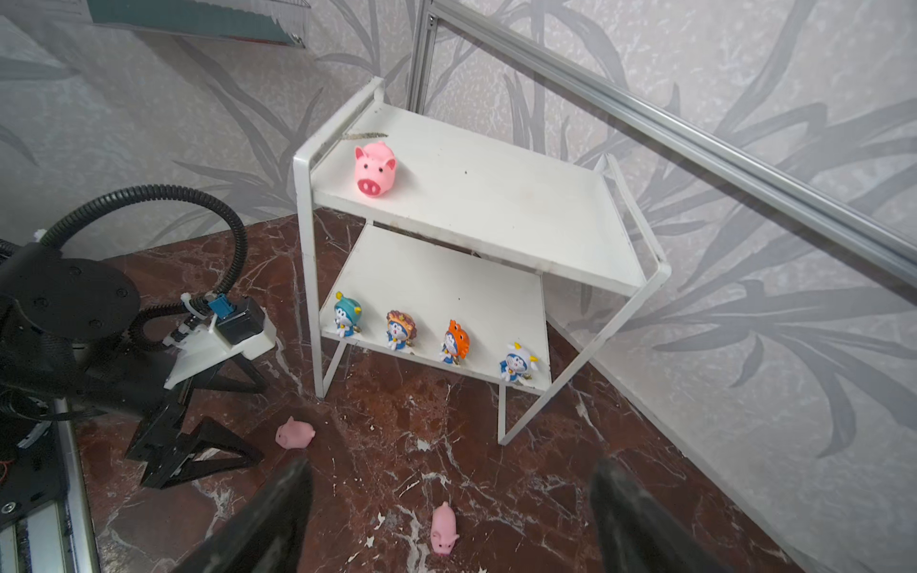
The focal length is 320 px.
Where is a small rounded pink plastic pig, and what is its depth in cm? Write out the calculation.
Position in the image: (297, 432)
Edge pixels: (278, 426), (309, 442)
Size in pixels = sqrt((309 - 278)**2 + (442 - 426)**2) = 35 px
True size ~ 4.5 cm
Distance = focal length * true size / size in pixels = 320 * 4.5 / 35 = 41.1 cm
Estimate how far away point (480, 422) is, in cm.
51.9
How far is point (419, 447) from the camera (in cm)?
47.2
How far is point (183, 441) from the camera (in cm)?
27.7
